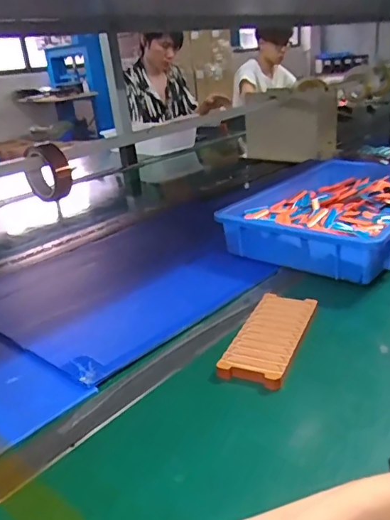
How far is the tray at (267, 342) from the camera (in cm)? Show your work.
Edges: (217, 376), (317, 301)
Physical size ≈ 15.2 cm
Apparent size = √((317 − 217)² + (376 − 301)²) = 125 px
Focal length ≈ 480 px
Depth = focal length × physical size ÷ apparent size = 480 × 15.2 ÷ 125 = 58.4 cm
